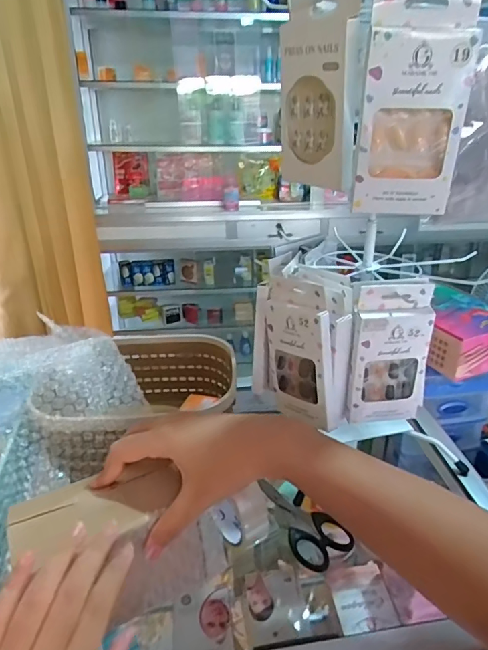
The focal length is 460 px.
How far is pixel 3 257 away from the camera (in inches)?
41.96

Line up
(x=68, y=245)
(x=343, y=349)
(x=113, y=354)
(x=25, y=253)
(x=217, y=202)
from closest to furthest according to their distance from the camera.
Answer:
(x=343, y=349) → (x=113, y=354) → (x=25, y=253) → (x=68, y=245) → (x=217, y=202)

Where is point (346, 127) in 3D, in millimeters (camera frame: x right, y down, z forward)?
(76, -146, 331)

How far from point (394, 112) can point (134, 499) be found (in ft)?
1.14

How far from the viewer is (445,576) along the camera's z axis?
30.8cm

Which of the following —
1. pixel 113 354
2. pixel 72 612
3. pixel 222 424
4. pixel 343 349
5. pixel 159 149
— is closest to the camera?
pixel 72 612

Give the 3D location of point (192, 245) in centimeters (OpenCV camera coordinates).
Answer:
(-21.4, -32.9, 189.3)

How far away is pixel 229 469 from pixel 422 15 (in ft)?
1.09

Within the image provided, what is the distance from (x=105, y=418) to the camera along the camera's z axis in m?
0.45

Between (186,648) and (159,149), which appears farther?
(159,149)

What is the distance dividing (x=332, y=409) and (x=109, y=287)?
1966 millimetres

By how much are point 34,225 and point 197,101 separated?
3.101 feet

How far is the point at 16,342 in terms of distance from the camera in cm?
63.7

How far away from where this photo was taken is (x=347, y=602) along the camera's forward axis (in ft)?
1.89

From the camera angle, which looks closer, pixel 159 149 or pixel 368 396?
pixel 368 396

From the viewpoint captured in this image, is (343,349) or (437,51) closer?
(437,51)

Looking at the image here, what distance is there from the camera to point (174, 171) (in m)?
2.06

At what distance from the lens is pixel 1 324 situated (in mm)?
1122

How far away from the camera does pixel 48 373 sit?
466 mm

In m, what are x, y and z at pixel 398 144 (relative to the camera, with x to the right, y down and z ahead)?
(0.110, -0.129, 0.319)

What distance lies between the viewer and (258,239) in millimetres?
1781

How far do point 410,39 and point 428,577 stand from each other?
1.164 feet

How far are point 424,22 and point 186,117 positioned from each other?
5.604 feet
